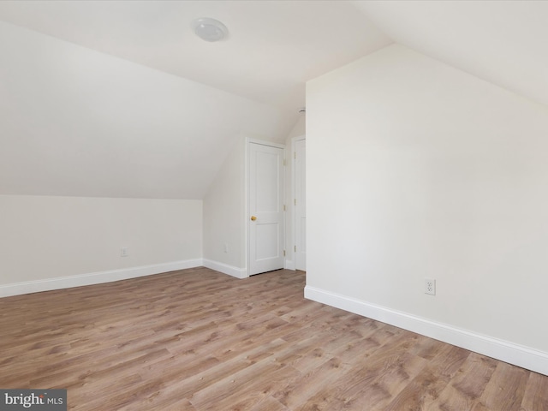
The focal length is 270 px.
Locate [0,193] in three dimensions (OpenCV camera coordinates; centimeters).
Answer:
(-312, -13, 311)

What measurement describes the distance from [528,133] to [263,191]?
3.04m

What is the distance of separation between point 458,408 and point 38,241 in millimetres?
4313

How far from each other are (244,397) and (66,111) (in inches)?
119

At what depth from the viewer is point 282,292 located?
3.31m

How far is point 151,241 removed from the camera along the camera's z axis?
421 cm

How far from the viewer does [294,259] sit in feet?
14.4

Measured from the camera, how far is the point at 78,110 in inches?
109

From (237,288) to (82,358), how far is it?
5.88ft

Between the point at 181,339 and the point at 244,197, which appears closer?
the point at 181,339

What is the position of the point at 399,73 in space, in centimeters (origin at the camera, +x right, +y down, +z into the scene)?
(110, -116, 239)

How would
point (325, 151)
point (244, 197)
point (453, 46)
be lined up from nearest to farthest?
point (453, 46), point (325, 151), point (244, 197)

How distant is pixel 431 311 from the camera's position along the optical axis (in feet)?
7.23

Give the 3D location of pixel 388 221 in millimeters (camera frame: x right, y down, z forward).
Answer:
(1024, 142, 2447)

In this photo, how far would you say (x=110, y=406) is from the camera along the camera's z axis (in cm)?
143

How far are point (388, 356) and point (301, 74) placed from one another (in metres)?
2.70

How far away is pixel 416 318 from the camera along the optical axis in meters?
2.28

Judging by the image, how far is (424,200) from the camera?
223 centimetres

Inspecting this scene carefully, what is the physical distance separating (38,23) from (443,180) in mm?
3333

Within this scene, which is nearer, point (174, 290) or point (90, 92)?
point (90, 92)

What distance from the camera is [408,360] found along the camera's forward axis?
1871 mm

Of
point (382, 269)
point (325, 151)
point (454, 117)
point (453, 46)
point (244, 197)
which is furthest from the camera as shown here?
point (244, 197)
